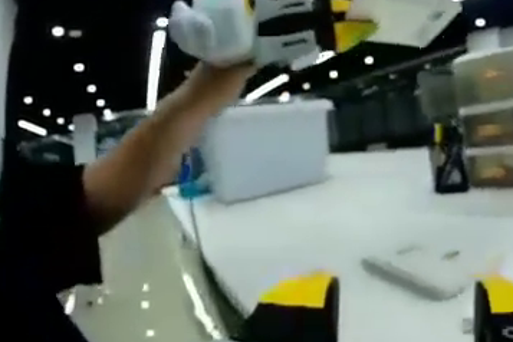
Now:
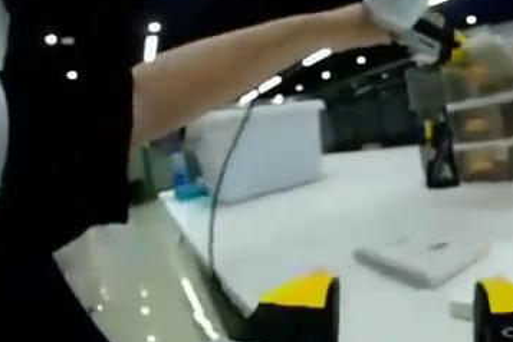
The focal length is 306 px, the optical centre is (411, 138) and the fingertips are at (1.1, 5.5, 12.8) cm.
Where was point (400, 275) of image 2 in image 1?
[408, 286]
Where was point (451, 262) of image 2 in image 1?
[460, 272]
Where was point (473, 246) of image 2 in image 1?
[483, 256]
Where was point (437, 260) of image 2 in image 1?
[446, 271]
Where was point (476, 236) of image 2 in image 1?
[486, 245]
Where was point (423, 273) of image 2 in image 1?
[431, 284]
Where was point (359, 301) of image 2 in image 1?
[365, 310]
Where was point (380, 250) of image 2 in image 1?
[388, 258]
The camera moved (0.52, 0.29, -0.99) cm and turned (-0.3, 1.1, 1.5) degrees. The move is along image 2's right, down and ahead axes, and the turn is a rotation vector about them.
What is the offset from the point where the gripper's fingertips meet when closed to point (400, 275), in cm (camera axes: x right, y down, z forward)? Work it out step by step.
Same point in image 1: (408, 286)
Lens distortion: too large to triangulate
Estimated depth ~ 24.0 cm
Right of the camera ~ -0.9 cm
Down from the camera ~ 11.6 cm
Offset = (right, down, depth) - fingertips = (-0.9, 11.6, 24.0) - (1.1, 5.5, 12.8) = (-2.0, 6.1, 11.2) cm
Would closing now pinch that exact spot? no
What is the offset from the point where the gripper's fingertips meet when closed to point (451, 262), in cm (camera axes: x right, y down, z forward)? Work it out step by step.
Same point in image 1: (460, 272)
Lens distortion: too large to triangulate
Estimated depth ~ 23.2 cm
Right of the camera ~ 3.2 cm
Down from the camera ~ 10.0 cm
Offset = (right, down, depth) - fingertips = (3.2, 10.0, 23.2) - (1.1, 5.5, 12.8) = (2.1, 4.5, 10.4) cm
Would closing now pinch that exact spot? no
